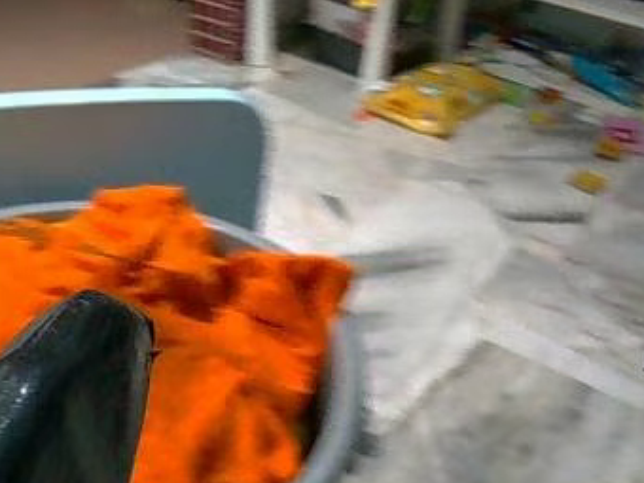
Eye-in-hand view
Q: Could you estimate how far the surface at <483, 381> is from the camera?
A) 92.5 inches
B) 48.4 inches
A: B)
Q: Which one is more in the foreground, the grey basket at <330, 415> or the surface at <565, 360>?
A) the surface at <565, 360>
B) the grey basket at <330, 415>
A: B)
Q: Estimate the real-world distance between the surface at <495, 334> and the grey basket at <330, 415>.
A) 38.1 inches
B) 83.5 inches
A: A)
Q: Is the surface at <216, 404> in excess of 7 inches from the lens?
A) No
B) Yes
A: B)
Q: What distance separates the surface at <233, 249> from the camera?
A) 10.4 inches
B) 5.3 inches
C) 40.0 inches
D) 20.4 inches
A: D)
Q: How far from the camera would you say the surface at <495, 334> is?
A) 13.0 inches
B) 52.3 inches
C) 26.0 inches
D) 104.9 inches
A: B)
